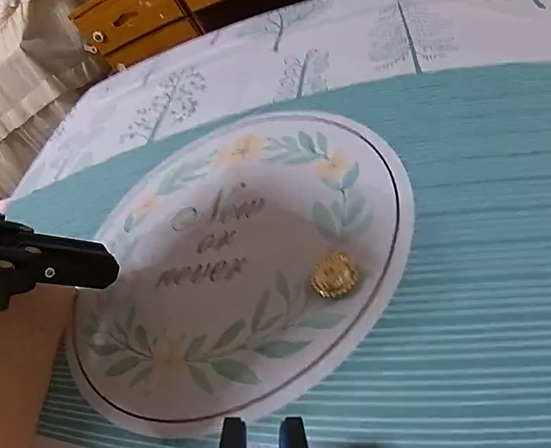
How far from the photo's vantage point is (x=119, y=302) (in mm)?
222

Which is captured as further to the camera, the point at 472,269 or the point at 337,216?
the point at 337,216

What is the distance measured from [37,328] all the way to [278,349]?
14.5 cm

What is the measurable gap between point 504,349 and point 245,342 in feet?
0.331

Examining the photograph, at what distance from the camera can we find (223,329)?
0.589ft

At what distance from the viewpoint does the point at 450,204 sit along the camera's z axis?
6.89 inches

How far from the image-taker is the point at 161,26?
1064mm

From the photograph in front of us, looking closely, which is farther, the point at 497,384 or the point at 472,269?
the point at 472,269

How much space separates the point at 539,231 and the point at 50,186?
402 millimetres

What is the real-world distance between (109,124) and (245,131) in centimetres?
20.2

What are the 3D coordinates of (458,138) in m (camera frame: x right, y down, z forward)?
(0.090, -0.046, 0.199)

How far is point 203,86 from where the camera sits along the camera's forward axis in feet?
1.185

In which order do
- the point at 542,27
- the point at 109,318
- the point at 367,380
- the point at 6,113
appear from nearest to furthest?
the point at 367,380 < the point at 109,318 < the point at 542,27 < the point at 6,113

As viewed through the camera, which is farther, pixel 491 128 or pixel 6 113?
pixel 6 113

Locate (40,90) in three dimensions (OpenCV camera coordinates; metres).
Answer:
(-0.720, -0.459, 1.170)

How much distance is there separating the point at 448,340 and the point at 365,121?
139 mm

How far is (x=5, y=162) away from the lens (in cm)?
143.6

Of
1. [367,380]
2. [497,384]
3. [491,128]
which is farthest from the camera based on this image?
[491,128]

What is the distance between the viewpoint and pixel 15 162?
143.3 centimetres

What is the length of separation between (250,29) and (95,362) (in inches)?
13.93

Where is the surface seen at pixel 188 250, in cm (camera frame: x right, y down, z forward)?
(-4.6, 1.3, 22.4)

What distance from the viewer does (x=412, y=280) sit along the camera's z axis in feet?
0.519

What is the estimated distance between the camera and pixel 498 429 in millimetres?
110
